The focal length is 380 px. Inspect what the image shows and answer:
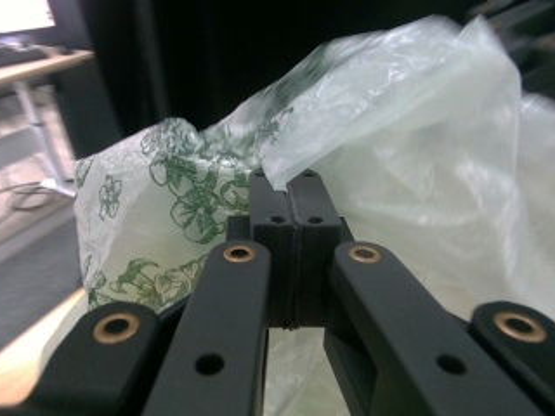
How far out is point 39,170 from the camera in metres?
2.183

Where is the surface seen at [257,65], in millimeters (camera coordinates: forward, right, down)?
(1532, -83, -584)

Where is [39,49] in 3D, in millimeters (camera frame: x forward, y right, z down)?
(1508, -994, -662)

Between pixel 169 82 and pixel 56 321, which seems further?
pixel 169 82

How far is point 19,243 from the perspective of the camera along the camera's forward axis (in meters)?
1.636

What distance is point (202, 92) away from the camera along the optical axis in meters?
1.679

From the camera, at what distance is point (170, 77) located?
5.234ft

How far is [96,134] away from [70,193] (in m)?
0.350

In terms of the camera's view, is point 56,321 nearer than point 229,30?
Yes

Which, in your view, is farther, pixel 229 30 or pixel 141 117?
pixel 141 117

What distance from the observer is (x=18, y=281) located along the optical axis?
1.438m

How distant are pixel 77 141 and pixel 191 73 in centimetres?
84.1

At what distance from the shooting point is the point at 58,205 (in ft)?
6.180

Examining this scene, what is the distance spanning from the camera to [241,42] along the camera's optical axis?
149.7 cm

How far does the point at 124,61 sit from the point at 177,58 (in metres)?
0.276

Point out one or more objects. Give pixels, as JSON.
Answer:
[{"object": "plastic bag", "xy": [394, 111]}]

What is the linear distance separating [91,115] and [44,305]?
3.201ft

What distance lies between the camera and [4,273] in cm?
148.0
